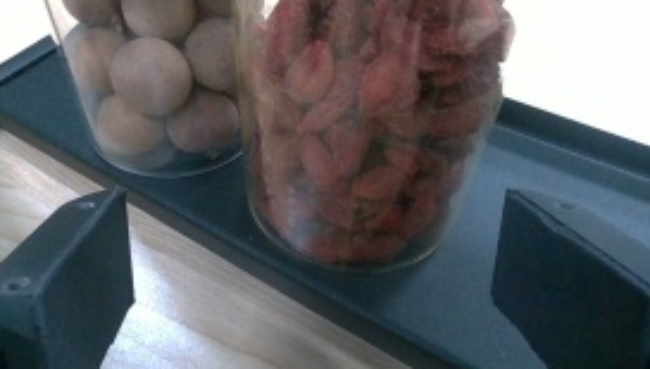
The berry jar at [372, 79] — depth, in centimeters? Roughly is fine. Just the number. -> 9
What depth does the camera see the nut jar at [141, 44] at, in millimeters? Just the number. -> 121
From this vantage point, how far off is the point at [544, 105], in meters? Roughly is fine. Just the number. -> 0.20
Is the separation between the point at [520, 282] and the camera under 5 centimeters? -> No
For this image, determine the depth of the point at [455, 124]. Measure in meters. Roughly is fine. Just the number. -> 0.10
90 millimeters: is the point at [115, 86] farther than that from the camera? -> Yes
